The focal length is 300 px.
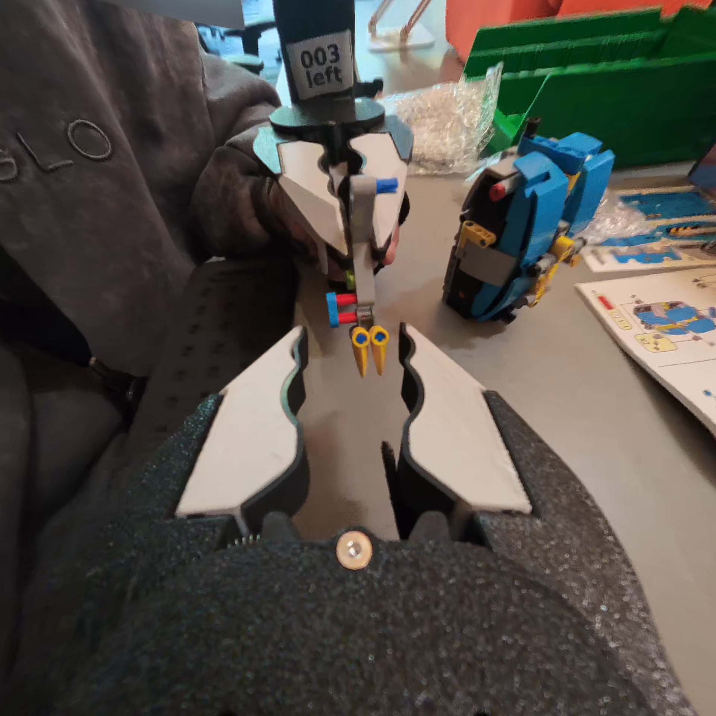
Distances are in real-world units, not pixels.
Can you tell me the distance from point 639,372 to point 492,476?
0.755 feet

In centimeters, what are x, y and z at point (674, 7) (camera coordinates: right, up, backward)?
(42.8, 47.4, -40.7)

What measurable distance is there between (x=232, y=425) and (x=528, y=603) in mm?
72

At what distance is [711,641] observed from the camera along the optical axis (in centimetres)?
13.8

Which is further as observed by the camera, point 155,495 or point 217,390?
point 217,390

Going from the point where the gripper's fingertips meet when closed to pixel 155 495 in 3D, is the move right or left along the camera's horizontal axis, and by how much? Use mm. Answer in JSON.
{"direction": "left", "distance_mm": 42}

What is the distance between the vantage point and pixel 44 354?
0.183m

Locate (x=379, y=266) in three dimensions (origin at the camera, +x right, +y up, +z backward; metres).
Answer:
(0.019, 0.081, -0.268)

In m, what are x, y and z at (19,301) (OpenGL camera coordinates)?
(-0.184, 0.030, -0.163)

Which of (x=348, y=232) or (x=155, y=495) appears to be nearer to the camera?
(x=155, y=495)

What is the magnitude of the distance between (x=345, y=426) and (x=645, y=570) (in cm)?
17.6

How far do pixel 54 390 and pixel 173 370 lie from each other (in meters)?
0.065

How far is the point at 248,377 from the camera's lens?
0.322 ft

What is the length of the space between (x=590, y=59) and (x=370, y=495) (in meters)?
0.655

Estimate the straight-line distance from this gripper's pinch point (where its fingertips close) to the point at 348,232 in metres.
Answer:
0.046

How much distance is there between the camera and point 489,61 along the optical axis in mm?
421

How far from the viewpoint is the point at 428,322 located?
25.6 cm

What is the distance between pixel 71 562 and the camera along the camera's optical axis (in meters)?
0.172

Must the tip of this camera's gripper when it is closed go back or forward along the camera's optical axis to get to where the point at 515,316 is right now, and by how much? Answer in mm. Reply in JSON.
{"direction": "forward", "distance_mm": 93}

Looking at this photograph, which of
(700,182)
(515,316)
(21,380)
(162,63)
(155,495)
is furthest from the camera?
(700,182)

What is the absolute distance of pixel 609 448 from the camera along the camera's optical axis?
0.622 feet

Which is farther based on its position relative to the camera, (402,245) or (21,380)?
(402,245)

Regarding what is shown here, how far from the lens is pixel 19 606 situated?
0.158 metres

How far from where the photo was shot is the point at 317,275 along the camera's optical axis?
301 millimetres

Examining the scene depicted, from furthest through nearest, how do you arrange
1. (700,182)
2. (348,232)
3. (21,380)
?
(700,182)
(21,380)
(348,232)

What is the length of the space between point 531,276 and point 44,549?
13.26 inches

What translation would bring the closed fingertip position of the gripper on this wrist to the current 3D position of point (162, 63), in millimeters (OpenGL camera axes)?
(-179, 255, -124)
